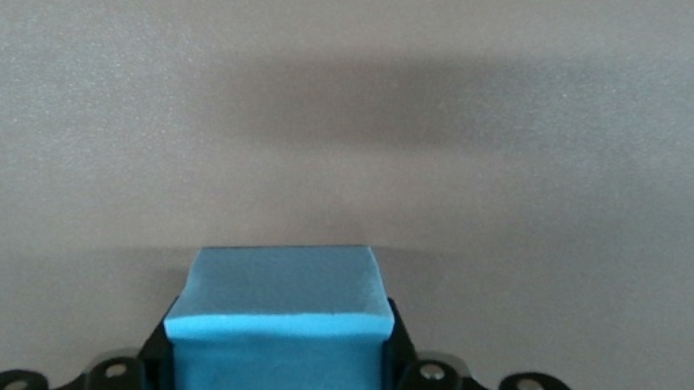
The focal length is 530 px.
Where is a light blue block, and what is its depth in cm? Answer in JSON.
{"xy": [278, 331], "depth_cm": 13.2}
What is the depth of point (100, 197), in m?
0.18
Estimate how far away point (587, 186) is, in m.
0.19
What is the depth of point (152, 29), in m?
0.18
